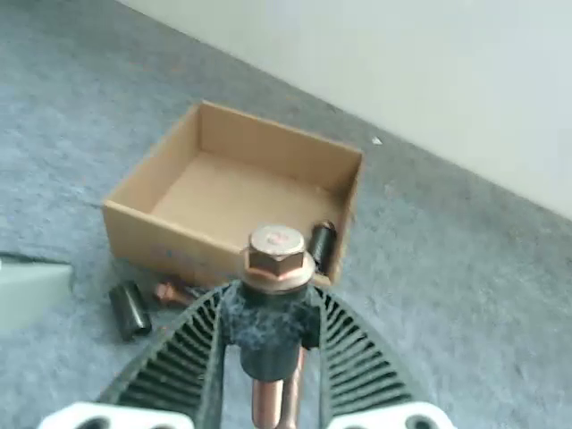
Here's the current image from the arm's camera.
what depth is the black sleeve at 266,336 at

I'd estimate 4 inches.

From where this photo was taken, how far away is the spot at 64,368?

9 inches or so.

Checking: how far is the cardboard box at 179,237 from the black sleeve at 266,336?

It comes to 6 inches.

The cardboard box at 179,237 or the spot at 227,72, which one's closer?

The cardboard box at 179,237 is closer.

